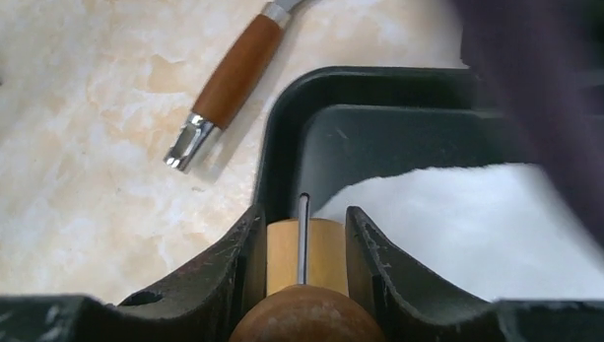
Question: Tell me the distance from the viewpoint to the marbled table near 52,135. Give it in mm.
Answer: 331 mm, roughly.

Question: Depth-wise, the surface at 407,203 or the surface at 577,233: which comes first?
Answer: That's the surface at 577,233.

Question: closest to cam between the surface at 457,221 and the surface at 304,172?
Answer: That's the surface at 457,221.

Question: quick q: the surface at 478,119 under 100 mm from the cam? (yes/no)
Answer: No.

Question: How far is the surface at 11,140 from me, looking through this camera (mm)?
Answer: Its depth is about 343 mm.

